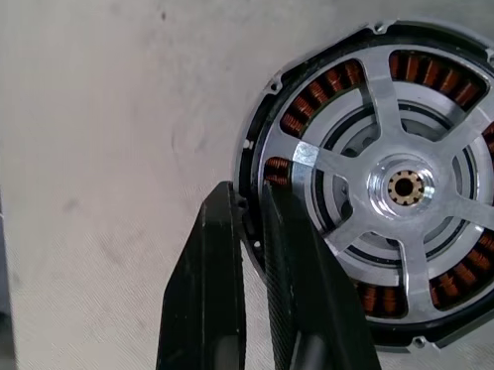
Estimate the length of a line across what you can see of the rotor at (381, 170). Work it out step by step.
Physical span ~ 7.2 cm
Opposite edges: (381, 24), (381, 330)
Span in the image = 330 - 24 = 306 px
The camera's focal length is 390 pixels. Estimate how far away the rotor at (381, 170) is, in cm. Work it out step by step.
Distance = focal length * physical span / span in the image = 390 * 7.2 / 306 = 9.2 cm
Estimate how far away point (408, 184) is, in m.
0.090
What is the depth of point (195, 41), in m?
0.192
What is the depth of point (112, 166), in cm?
19.6
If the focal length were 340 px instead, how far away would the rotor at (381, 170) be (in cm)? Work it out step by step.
Distance = focal length * physical span / span in the image = 340 * 7.2 / 306 = 8.0 cm
